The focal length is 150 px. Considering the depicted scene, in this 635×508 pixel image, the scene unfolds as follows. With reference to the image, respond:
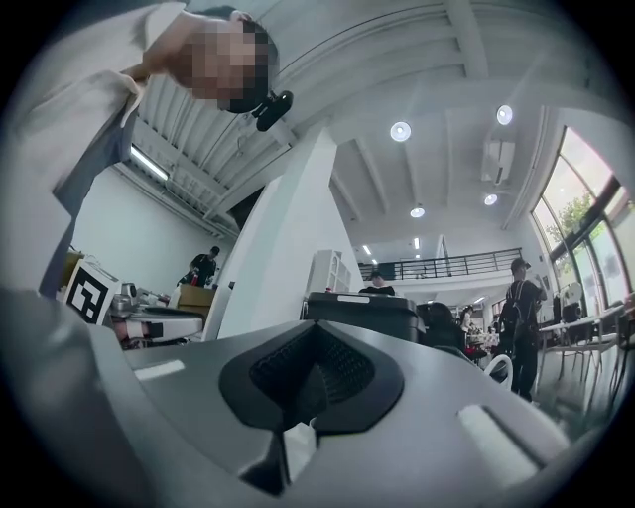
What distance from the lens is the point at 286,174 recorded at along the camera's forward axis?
2.956 ft

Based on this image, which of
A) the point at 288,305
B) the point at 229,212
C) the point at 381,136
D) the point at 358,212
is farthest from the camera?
the point at 358,212

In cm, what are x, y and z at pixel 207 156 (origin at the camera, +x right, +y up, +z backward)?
(-166.8, 144.7, -175.7)

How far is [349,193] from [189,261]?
6.097 m

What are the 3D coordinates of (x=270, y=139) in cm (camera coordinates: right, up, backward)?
(-55.9, 133.2, -150.2)

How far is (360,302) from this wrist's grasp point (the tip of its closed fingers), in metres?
0.499

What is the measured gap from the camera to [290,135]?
1.358 m

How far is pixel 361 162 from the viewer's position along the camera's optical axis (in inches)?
187.07

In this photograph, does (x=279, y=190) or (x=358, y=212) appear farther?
(x=358, y=212)

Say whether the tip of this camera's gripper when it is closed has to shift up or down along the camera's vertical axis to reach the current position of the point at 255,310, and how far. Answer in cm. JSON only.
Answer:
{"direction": "down", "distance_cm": 14.2}

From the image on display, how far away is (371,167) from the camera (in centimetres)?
471.2

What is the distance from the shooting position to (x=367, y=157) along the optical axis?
4.429m

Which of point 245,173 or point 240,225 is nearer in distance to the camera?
point 245,173

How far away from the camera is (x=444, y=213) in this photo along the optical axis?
196.04 inches

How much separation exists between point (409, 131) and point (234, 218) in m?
4.378

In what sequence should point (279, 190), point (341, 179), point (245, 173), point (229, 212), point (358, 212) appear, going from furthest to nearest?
1. point (358, 212)
2. point (341, 179)
3. point (229, 212)
4. point (245, 173)
5. point (279, 190)

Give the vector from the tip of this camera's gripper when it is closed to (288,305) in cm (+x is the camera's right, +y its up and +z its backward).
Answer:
(-11.3, -16.9, -48.3)

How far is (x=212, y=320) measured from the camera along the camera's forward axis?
1035mm

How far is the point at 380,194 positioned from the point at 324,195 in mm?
5633

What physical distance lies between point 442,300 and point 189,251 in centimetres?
832.6

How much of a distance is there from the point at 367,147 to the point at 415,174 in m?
1.924

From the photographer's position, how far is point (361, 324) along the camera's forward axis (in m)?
0.560

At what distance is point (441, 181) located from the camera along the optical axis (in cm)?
419.9

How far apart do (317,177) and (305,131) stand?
3.253 feet

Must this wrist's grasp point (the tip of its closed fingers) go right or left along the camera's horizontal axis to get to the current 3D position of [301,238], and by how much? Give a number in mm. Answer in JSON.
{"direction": "left", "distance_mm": 70}

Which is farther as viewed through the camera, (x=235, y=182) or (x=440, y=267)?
(x=440, y=267)

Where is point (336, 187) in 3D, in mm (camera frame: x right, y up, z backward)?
(795, 2625, -5830)
